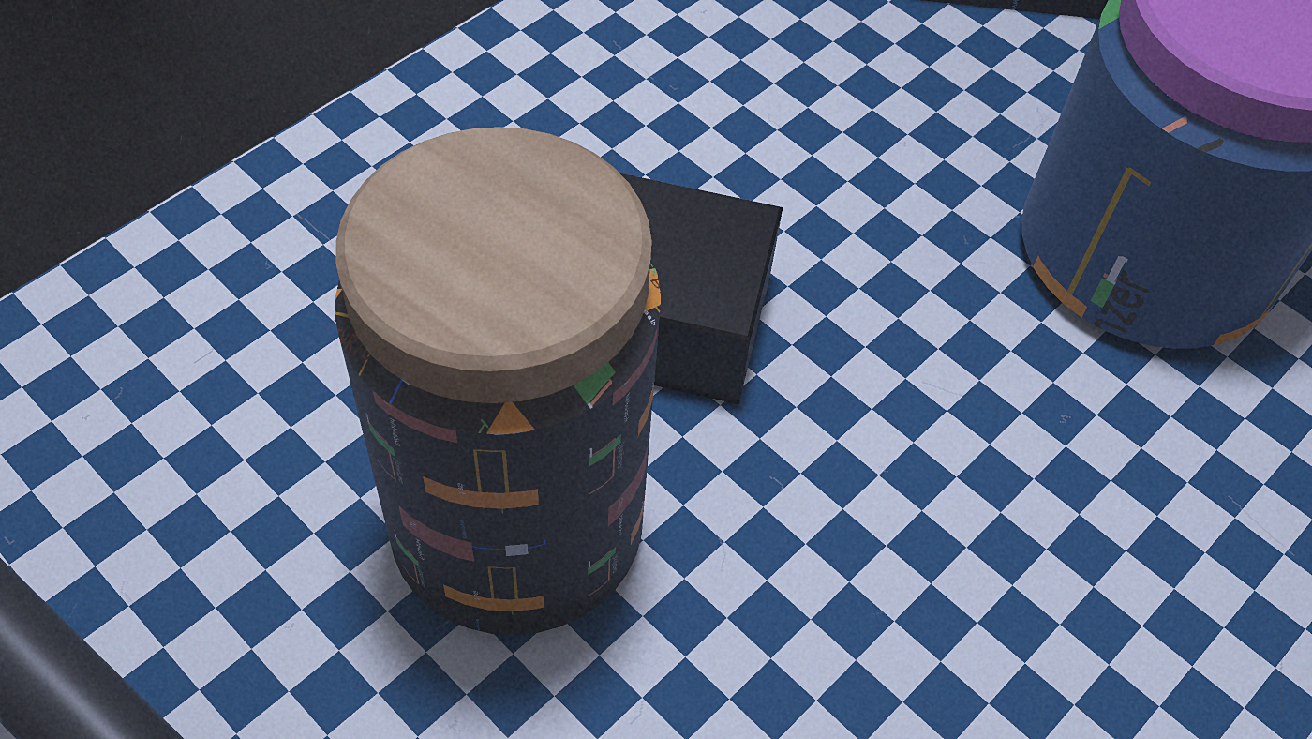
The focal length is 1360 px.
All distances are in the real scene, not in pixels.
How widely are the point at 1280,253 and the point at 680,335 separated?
0.167 m

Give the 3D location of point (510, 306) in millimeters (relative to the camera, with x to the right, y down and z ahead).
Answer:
(-28, -12, 260)

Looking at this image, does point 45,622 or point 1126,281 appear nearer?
point 45,622

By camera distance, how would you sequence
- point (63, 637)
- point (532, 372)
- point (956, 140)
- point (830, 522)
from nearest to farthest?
point (532, 372)
point (63, 637)
point (830, 522)
point (956, 140)

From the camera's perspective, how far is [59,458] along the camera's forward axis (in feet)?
1.238

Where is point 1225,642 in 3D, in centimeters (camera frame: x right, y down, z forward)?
(15.1, 7.3, 36.2)

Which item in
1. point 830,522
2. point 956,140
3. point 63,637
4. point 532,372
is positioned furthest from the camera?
point 956,140

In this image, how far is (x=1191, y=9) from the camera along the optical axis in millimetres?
348

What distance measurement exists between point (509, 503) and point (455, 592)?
0.170 feet

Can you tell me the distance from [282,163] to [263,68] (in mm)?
1295

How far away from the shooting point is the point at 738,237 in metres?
0.390

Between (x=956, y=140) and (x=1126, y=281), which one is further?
(x=956, y=140)

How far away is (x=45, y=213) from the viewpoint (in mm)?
1510

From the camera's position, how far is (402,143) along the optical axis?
1.474 feet

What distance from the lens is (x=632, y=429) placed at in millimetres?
297

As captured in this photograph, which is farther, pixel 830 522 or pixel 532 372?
pixel 830 522

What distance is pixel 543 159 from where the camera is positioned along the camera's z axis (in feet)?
0.924

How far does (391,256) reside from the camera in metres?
0.266

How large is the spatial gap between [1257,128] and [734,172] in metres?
0.165

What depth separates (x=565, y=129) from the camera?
1.497 ft

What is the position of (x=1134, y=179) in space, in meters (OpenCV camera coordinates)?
(0.129, -0.051, 0.368)

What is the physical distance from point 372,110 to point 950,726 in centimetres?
26.9

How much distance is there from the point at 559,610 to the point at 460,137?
0.407 feet
